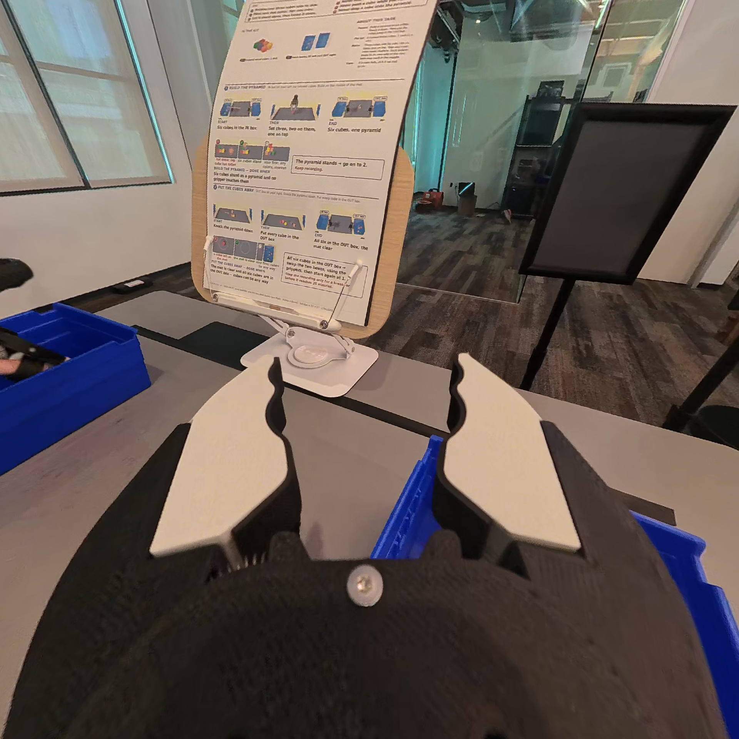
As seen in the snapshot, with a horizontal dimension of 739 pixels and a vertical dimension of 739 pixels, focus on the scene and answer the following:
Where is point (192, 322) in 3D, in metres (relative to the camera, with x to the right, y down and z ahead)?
(-0.400, -0.106, 0.699)

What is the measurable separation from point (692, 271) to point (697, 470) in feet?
12.79

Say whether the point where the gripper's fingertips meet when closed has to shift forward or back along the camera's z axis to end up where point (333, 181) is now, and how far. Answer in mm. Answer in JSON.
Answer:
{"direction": "forward", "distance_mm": 238}

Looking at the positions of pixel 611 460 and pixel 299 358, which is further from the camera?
pixel 299 358

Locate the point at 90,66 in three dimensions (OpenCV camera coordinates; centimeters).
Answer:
(-201.7, -219.2, 224.0)

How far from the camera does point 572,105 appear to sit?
465.2 centimetres

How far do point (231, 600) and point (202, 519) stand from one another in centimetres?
2.1

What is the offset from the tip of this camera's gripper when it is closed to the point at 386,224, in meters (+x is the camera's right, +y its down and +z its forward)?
(0.021, -0.169, 0.229)

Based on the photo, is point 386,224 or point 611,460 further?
point 611,460

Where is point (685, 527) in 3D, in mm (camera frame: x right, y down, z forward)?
(348, 173, 341)

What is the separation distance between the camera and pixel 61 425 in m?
0.41

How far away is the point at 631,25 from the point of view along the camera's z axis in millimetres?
3280

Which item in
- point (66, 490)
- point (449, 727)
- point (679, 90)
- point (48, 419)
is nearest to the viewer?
point (449, 727)

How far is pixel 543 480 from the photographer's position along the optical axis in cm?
7.2

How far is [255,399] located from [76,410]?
0.49 metres

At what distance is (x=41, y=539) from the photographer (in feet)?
1.04

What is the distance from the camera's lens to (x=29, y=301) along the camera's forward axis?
7.269ft

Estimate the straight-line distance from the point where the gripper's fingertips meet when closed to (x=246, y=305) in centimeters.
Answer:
36.6

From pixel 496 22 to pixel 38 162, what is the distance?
6.29 m

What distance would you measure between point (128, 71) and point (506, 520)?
12.705 feet

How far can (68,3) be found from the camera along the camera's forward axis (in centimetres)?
207.2

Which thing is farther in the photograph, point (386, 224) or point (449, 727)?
point (386, 224)

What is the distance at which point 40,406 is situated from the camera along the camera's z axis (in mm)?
380

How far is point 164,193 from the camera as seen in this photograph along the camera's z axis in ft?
9.35

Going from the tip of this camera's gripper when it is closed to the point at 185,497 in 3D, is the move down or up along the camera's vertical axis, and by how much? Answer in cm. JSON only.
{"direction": "down", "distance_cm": 3.5}

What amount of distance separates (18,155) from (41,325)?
2667 millimetres

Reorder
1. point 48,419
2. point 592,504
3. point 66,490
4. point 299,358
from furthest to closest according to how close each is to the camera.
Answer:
point 299,358
point 48,419
point 66,490
point 592,504
